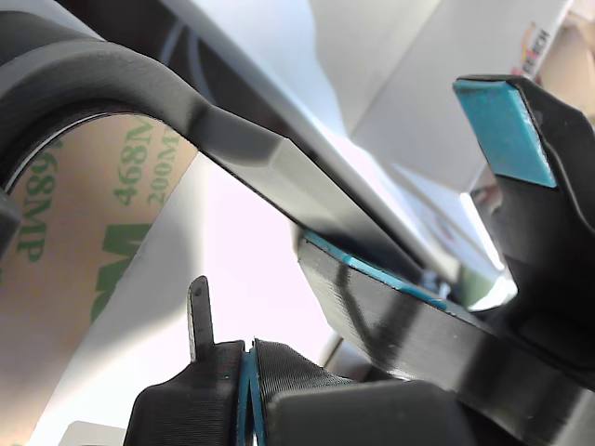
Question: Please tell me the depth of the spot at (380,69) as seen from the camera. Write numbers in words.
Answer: Thirty-four centimetres.

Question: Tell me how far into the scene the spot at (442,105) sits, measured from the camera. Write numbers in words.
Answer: Thirty-three centimetres.

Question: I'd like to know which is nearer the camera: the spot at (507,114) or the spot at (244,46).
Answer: The spot at (507,114).

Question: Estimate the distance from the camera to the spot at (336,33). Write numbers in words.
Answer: Thirty centimetres.

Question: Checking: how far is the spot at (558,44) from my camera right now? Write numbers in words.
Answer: Thirty-two centimetres.

